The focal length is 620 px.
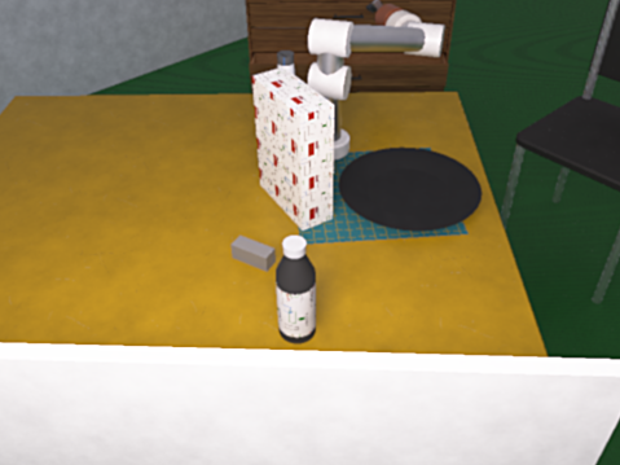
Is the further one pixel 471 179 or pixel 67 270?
pixel 471 179

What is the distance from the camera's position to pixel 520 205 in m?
2.496

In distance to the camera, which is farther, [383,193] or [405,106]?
[405,106]

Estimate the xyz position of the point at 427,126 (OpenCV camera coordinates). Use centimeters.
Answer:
(25.3, -22.9, 133.6)

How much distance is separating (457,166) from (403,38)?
0.877 ft

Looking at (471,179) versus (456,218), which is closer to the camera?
(456,218)

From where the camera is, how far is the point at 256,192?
1.165 metres

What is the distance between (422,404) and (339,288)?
31.0 centimetres

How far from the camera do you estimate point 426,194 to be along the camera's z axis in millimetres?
1145

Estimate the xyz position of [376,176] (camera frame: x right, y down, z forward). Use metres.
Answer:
(0.126, -0.108, 1.190)

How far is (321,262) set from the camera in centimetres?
101.8

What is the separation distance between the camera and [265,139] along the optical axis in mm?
1077

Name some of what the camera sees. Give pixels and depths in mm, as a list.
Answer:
- bottle (295, 292): 822 mm
- box (295, 145): 979 mm
- block (254, 253): 991 mm
- plate (409, 189): 1158 mm

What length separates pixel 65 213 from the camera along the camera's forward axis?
44.20 inches

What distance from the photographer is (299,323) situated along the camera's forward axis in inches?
33.94

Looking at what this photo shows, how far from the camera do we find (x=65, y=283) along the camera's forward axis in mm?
985

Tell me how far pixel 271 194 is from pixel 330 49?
28.5 cm

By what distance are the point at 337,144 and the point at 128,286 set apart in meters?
0.497
